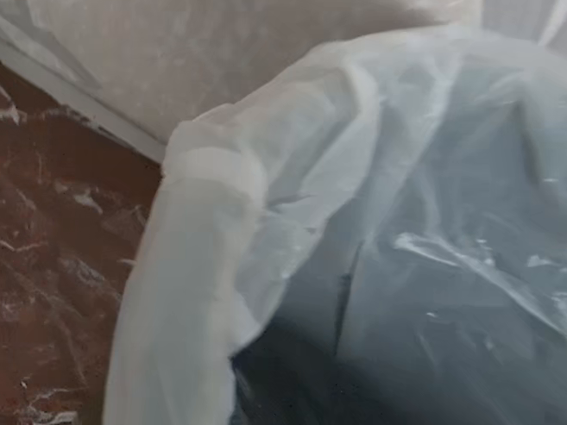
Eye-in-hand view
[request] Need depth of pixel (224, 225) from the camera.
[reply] 139 mm
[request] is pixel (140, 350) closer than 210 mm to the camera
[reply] yep
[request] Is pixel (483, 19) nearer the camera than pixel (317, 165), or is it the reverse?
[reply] pixel (317, 165)
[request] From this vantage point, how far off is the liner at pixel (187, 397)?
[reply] 115 mm
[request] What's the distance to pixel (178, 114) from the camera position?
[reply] 473 mm
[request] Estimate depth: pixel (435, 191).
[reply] 255 mm
